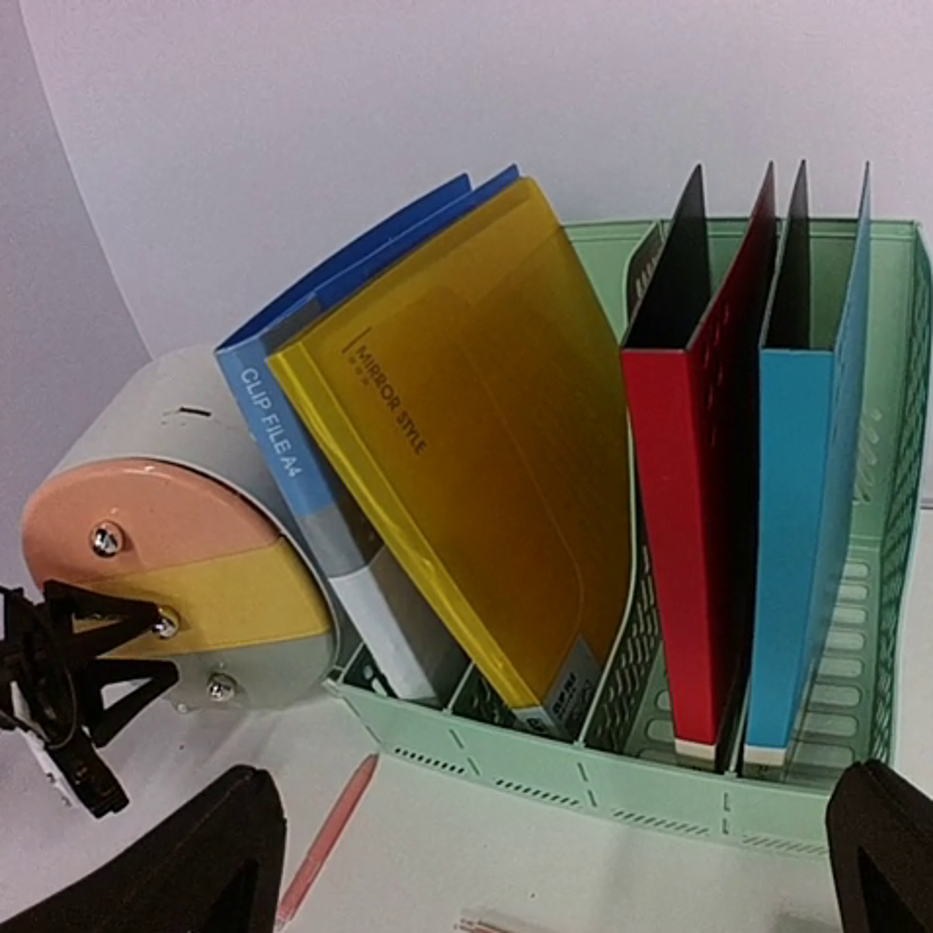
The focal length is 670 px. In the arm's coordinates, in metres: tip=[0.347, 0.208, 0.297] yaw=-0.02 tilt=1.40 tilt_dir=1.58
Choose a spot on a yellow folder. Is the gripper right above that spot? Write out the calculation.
Yellow folder: pixel (455, 391)
Going straight down, the gripper lands: below the image
Offset right in the image ≈ -0.057 m
Offset up in the image ≈ 0.229 m
Image right, in the arm's axes = (cos(yaw), sin(yaw)) = (cos(-0.02), sin(-0.02)) = (1.000, -0.020)
Image up, in the arm's axes = (-sin(yaw), cos(yaw)) = (0.020, 1.000)
Move = offset right × image right + offset up × image up = -0.057 × (1.000, -0.020) + 0.229 × (0.020, 1.000) = (-0.052, 0.230) m
Goal = tip + move = (0.347, 0.208) + (-0.052, 0.230) = (0.295, 0.438) m
Distance to move = √((-0.052)² + 0.230²) = 0.236 m
Lined up (within 0.02 m)? 0.236 ≥ 0.02, so no
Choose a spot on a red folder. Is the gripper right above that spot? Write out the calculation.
Red folder: pixel (699, 498)
Going straight down, the gripper lands: below the image
Offset right in the image ≈ 0.039 m
Offset up in the image ≈ 0.119 m
Image right, in the arm's axes = (cos(yaw), sin(yaw)) = (cos(-0.02), sin(-0.02)) = (1.000, -0.020)
Image up, in the arm's axes = (-sin(yaw), cos(yaw)) = (0.020, 1.000)
Move = offset right × image right + offset up × image up = 0.039 × (1.000, -0.020) + 0.119 × (0.020, 1.000) = (0.041, 0.118) m
Goal = tip + move = (0.347, 0.208) + (0.041, 0.118) = (0.388, 0.326) m
Distance to move = √(0.041² + 0.118²) = 0.125 m
Lined up (within 0.02 m)? 0.125 ≥ 0.02, so no
